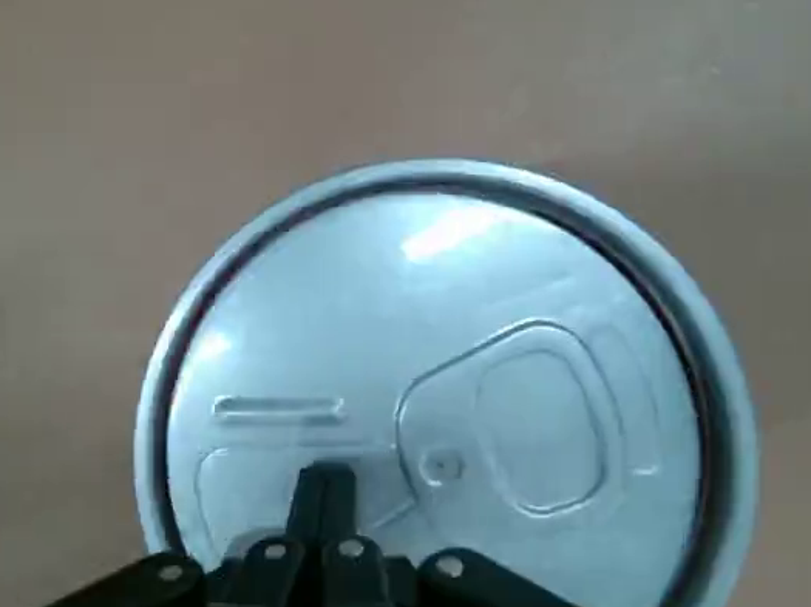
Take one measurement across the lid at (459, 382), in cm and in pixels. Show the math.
Real span: about 14.4 cm
Edge pixels: (164, 336), (698, 420)
Span in the image = sqrt((698 - 164)^2 + (420 - 336)^2) = 541 px
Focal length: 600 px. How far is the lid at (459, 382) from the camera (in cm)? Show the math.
Depth = focal length * real span / span in the image = 600 * 14.4 / 541 = 16.0 cm
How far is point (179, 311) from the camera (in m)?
0.163
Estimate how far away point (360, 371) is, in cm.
15.6
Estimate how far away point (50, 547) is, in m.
0.387
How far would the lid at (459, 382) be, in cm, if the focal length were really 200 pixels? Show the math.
Depth = focal length * real span / span in the image = 200 * 14.4 / 541 = 5.3 cm
